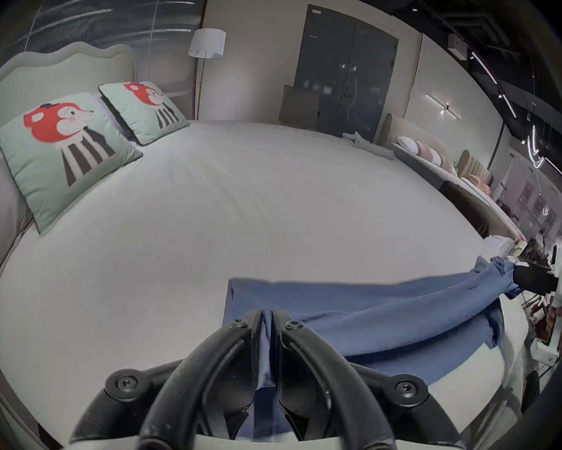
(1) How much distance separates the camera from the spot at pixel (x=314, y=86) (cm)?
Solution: 215.8 cm
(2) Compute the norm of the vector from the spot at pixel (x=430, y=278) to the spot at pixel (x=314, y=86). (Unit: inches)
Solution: 110.6 in
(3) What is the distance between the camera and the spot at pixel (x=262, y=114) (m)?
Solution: 2.325 m
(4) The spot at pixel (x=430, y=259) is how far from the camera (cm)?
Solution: 31.3 cm
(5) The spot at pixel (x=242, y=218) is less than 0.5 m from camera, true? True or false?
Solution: true
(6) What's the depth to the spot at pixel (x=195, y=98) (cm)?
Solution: 198.2 cm
